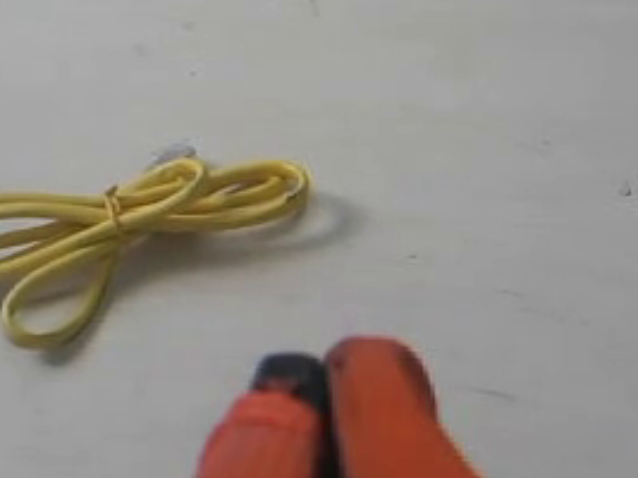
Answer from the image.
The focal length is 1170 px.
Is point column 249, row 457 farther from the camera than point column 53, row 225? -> No.
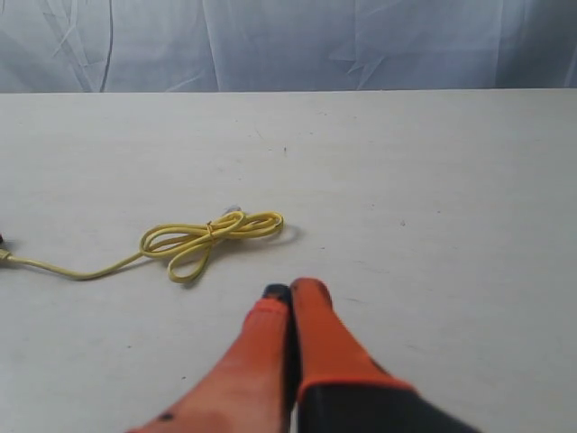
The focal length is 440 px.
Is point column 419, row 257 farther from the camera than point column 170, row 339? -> Yes.
